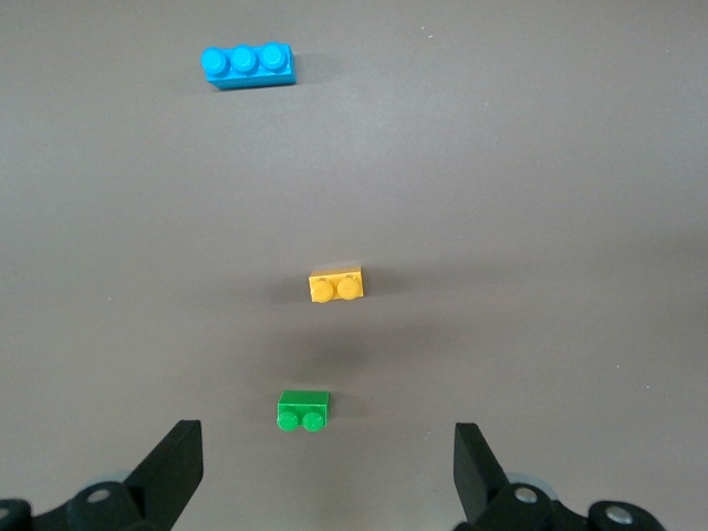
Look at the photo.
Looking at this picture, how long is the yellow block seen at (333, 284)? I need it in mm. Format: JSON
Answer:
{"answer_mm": 62}
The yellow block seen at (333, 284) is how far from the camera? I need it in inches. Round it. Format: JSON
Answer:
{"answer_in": 20}
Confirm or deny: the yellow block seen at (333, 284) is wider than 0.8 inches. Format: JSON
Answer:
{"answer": true}
